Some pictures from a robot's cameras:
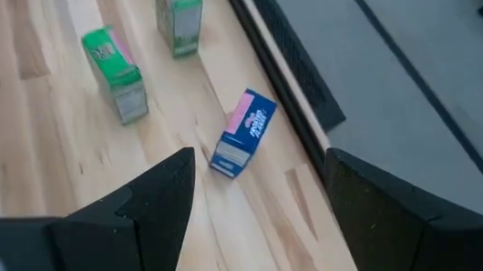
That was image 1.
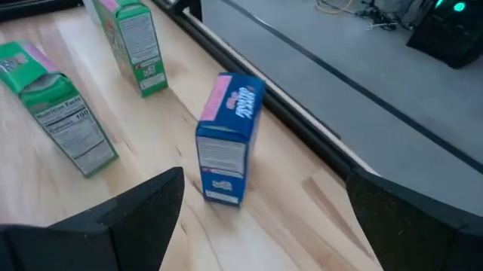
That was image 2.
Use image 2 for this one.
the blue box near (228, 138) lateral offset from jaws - 0.022 m left
